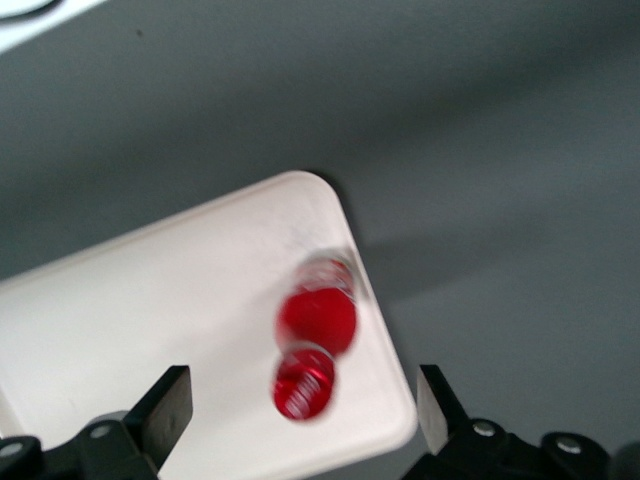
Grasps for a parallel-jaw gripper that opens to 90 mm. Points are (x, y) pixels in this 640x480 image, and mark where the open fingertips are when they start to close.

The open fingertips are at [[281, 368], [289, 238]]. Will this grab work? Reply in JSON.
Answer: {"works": false, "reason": "finger_hits_object"}

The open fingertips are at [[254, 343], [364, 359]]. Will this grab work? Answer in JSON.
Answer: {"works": true}

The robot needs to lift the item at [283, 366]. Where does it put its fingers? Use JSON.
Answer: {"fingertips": [[258, 357], [356, 371]]}

